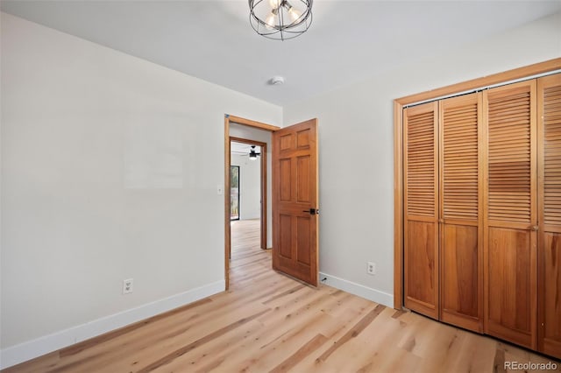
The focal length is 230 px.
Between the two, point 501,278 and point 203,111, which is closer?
point 501,278

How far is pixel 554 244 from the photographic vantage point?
1623 millimetres

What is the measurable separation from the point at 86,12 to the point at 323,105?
238 centimetres

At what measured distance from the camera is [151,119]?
2268 millimetres

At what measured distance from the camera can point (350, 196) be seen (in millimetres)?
2740

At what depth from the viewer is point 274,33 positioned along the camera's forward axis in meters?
1.80

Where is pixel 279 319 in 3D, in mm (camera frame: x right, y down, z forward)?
(-12, 1248, 2174)

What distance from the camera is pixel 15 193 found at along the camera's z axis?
5.39 ft

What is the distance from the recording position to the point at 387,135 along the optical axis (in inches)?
95.1

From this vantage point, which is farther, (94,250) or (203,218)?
(203,218)

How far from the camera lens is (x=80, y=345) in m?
1.82

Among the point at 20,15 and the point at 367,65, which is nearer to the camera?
the point at 20,15

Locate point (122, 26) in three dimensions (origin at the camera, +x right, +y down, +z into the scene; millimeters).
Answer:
(-1202, -1215, 1757)

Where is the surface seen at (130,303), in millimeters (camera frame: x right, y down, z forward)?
(-1378, 1072, 2119)

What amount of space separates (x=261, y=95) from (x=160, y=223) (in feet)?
6.56

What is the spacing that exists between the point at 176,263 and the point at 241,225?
501cm

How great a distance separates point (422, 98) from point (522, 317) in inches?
75.8

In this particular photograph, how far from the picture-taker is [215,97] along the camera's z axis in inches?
108

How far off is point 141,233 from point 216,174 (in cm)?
97

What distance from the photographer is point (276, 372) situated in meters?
1.54

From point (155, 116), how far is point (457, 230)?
3.00 meters
